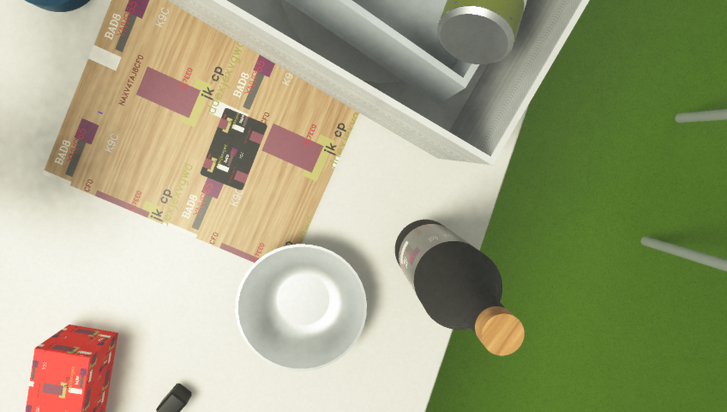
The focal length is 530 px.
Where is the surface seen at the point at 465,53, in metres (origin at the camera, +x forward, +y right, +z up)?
(0.462, 0.090, 0.134)

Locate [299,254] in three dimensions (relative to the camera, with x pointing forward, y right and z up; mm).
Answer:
(630, -77, -58)

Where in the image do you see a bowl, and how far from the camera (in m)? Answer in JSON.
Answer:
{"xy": [301, 307], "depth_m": 0.654}

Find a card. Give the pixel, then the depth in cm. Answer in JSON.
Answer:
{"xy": [233, 148], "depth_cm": 62.9}

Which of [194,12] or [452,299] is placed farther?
[194,12]

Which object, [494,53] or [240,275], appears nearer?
[494,53]

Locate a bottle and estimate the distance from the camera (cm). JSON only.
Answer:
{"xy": [457, 285], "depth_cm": 43.4}

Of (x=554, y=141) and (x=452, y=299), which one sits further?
(x=554, y=141)

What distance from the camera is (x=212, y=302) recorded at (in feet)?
2.138

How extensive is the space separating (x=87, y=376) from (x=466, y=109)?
51.9cm

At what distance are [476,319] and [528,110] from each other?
1.276m

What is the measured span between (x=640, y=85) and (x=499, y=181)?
115.0cm

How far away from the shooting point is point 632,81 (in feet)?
5.076

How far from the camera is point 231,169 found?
2.073 feet

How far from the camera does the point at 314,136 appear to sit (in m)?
0.635

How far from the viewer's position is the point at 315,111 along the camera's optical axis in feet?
2.071

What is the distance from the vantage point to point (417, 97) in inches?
24.97

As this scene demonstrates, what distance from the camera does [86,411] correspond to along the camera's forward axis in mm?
592

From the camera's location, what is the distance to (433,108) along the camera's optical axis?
25.08 inches

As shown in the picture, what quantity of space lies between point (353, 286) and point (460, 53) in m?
0.302
